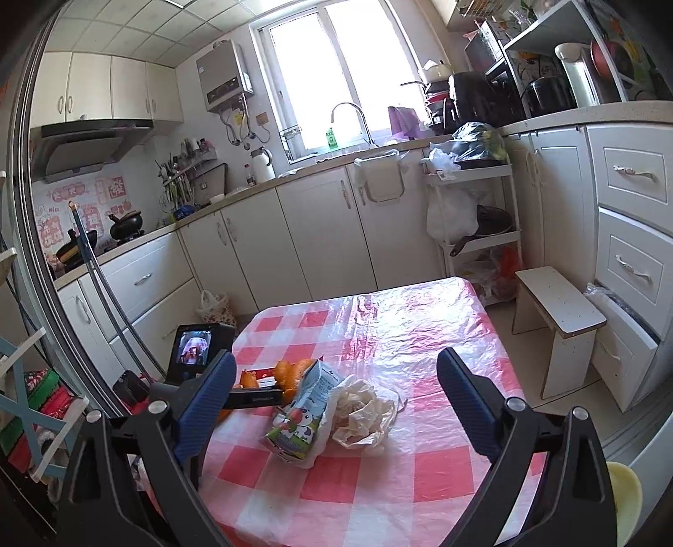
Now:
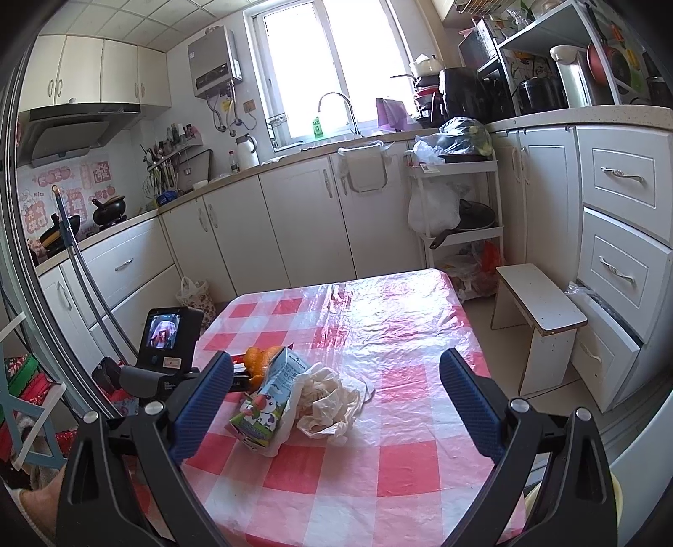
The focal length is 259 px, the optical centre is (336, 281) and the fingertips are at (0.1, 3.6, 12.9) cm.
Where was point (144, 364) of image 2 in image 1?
[175, 380]
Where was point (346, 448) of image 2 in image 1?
[382, 457]
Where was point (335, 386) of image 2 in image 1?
[370, 397]
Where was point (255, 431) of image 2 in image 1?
[292, 444]
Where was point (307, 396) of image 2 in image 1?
[343, 408]
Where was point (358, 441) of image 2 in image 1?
[394, 450]
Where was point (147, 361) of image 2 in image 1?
[177, 377]
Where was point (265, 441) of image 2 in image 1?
[302, 453]
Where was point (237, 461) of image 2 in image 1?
[272, 474]
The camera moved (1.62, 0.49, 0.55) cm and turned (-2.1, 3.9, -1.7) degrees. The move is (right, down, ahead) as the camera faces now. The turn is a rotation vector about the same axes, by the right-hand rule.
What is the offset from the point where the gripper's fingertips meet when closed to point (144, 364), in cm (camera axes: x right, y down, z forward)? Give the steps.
Match in image 1: (175, 380)
Lens distortion: too large to triangulate
Depth by eye ~ 22.5 cm
Right of the camera ~ -21.9 cm
Down from the camera ~ 9.5 cm
Offset = (right, down, depth) - fingertips = (-21.9, 9.5, 22.5) - (0.1, 3.6, 12.9) = (-22.0, 5.9, 9.6) cm
Would the fingertips close on that exact spot? no
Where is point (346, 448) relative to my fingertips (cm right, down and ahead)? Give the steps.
Match in image 1: (382, 457)
Lens distortion: too large to triangulate
Depth by eye ~ 21.8 cm
Right of the camera ~ 1.0 cm
Down from the camera ~ 16.6 cm
Offset = (right, down, depth) - fingertips = (1.0, 16.6, 21.8) - (0.1, 3.6, 12.9) = (0.9, 13.0, 8.9) cm
Would the fingertips close on that exact spot? no
